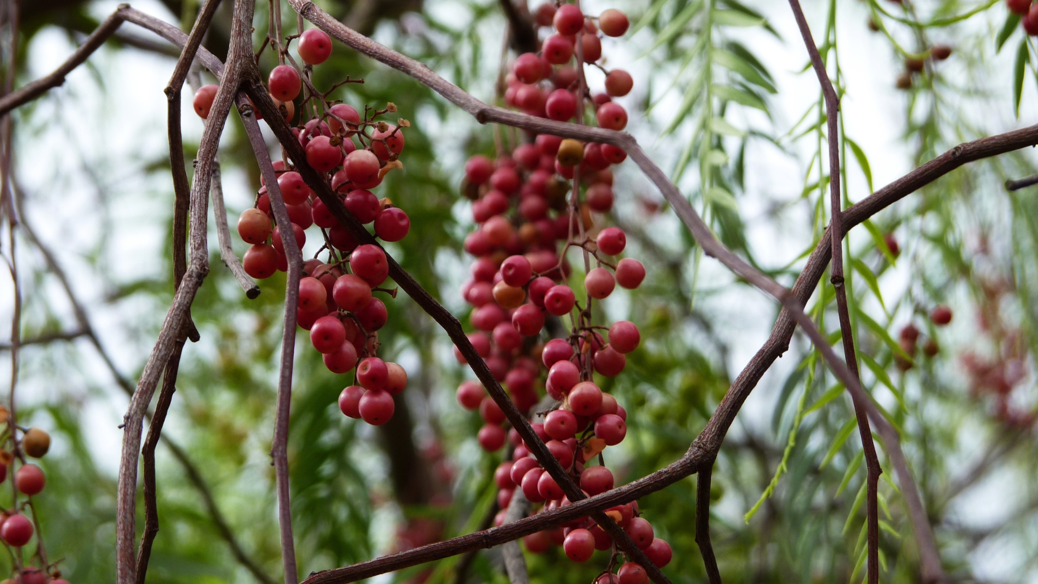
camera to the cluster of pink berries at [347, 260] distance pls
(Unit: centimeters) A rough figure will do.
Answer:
About 21 centimeters.
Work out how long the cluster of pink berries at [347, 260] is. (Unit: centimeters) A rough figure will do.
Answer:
Roughly 7 centimeters at its longest.
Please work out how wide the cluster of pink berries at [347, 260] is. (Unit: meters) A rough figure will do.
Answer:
Approximately 0.03 meters.
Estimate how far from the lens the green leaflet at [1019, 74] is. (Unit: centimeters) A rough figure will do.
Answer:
The green leaflet at [1019, 74] sits about 27 centimeters away.
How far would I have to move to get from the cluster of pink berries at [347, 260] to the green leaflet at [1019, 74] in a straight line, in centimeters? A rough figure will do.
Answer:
They're about 15 centimeters apart.
